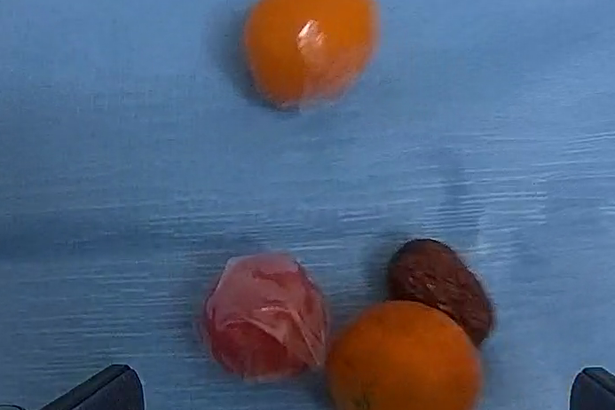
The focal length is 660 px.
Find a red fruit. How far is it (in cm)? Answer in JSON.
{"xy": [264, 315], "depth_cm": 15.2}
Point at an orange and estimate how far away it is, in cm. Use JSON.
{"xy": [403, 371], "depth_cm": 14.7}
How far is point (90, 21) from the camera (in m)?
0.18
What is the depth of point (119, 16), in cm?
18.6
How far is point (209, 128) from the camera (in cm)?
18.3
